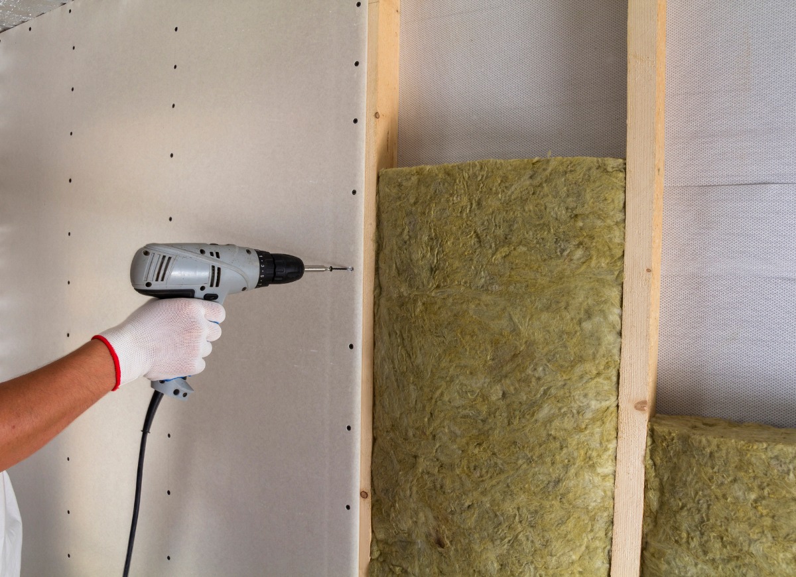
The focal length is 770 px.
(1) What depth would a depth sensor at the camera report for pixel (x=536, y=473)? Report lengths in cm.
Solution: 105.7 cm
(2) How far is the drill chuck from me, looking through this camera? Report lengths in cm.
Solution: 114.6 cm
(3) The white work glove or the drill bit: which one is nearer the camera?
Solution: The white work glove
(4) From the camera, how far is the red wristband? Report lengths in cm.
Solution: 100.6 cm
